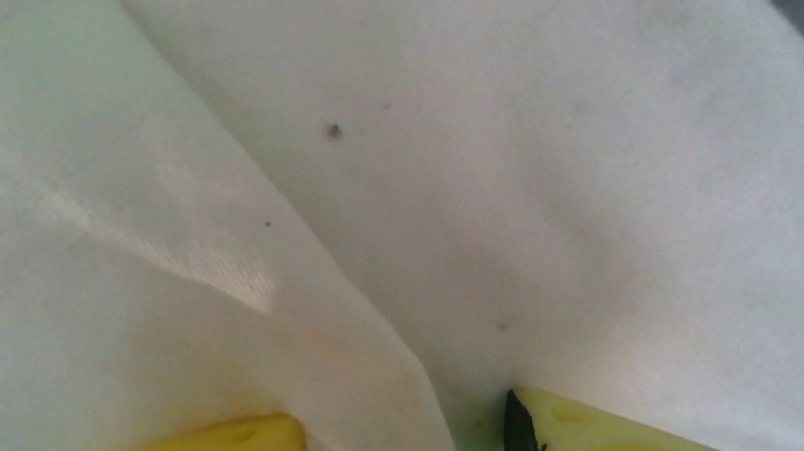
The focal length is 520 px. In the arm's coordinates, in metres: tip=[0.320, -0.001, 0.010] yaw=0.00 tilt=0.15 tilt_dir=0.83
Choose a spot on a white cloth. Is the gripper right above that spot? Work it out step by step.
White cloth: pixel (372, 356)
Going straight down, the gripper lands at: (398, 417)
Error right in the picture ≈ -0.004 m
Error up in the picture ≈ 0.016 m
Picture right, in the arm's axes = (cos(yaw), sin(yaw)) = (cos(0.00), sin(0.00)) = (1.000, 0.000)
Picture up, in the arm's axes = (-sin(yaw), cos(yaw)) = (0.000, 1.000)
Move = error right × picture right + error up × picture up = -0.004 × (1.000, 0.000) + 0.016 × (0.000, 1.000) = (-0.004, 0.016) m
Goal = tip + move = (0.320, -0.001) + (-0.004, 0.016) = (0.316, 0.015) m
Length of the move = √((-0.004)² + 0.016²) = 0.016 m
Lined up (within 0.02 m)? 0.016 < 0.02, so yes
